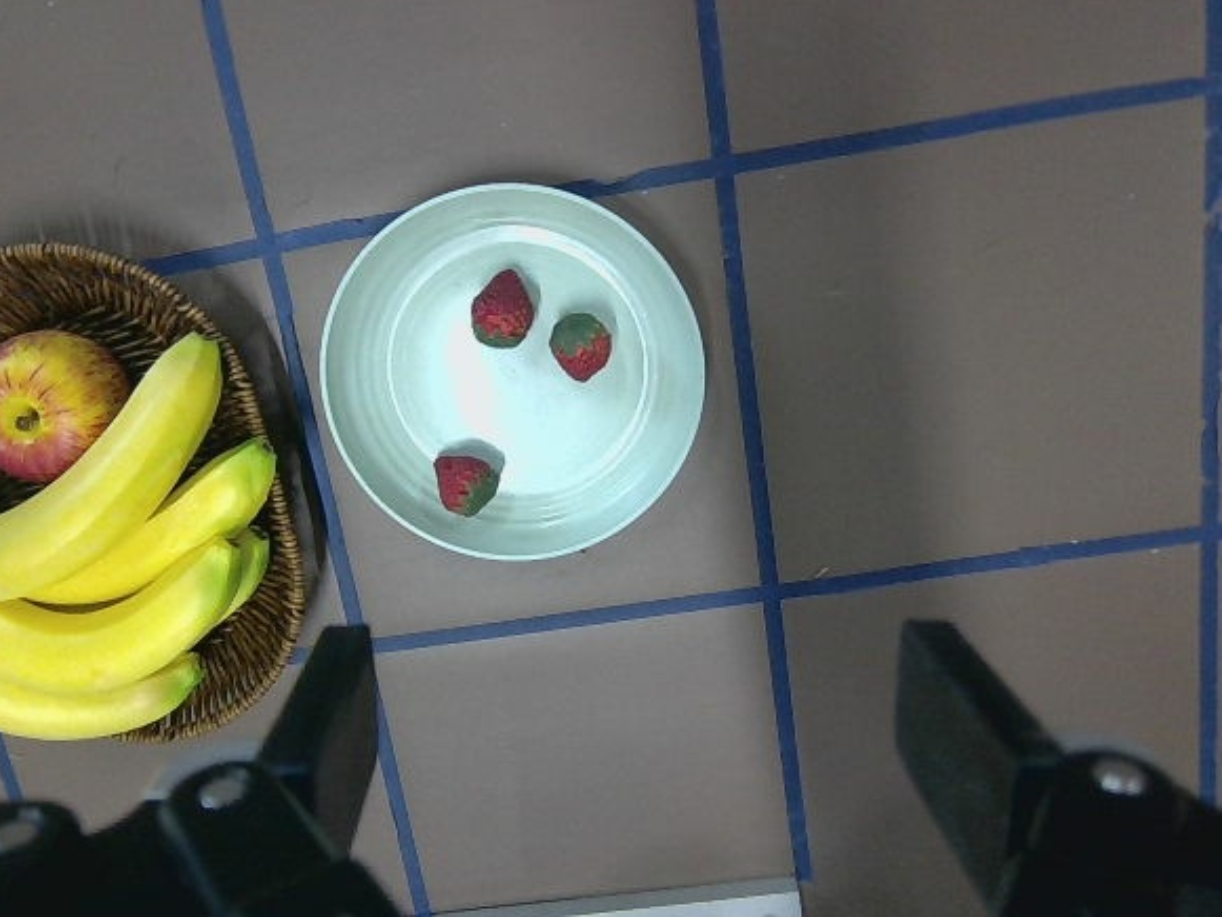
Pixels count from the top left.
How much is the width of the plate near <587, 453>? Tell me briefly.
Probably around 19.8 cm.

